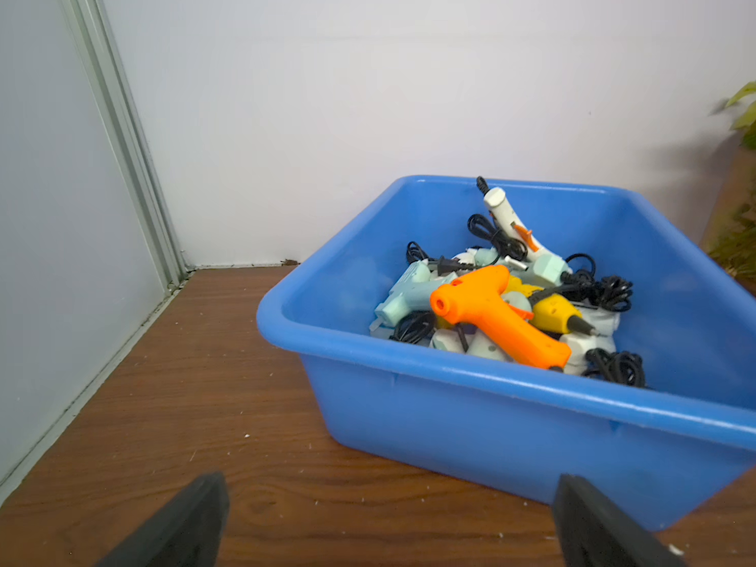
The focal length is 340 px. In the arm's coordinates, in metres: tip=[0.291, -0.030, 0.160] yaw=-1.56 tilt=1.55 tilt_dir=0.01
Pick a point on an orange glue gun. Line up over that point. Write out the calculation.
Orange glue gun: pixel (497, 318)
Where the gripper would land: below the image
Offset right in the image ≈ 0.089 m
Offset up in the image ≈ 0.167 m
Image right, in the arm's axes = (cos(yaw), sin(yaw)) = (cos(-1.56), sin(-1.56)) = (0.011, -1.000)
Image up, in the arm's axes = (-sin(yaw), cos(yaw)) = (1.000, 0.011)
Move = offset right · image right + offset up · image up = 0.089 · (0.011, -1.000) + 0.167 · (1.000, 0.011) = (0.168, -0.087) m
Goal = tip + move = (0.291, -0.030) + (0.168, -0.087) = (0.459, -0.117) m
Distance to move = √(0.168² + (-0.087)²) = 0.189 m
Lined up before moving (within 0.02 m)? 0.189 ≥ 0.02, so no
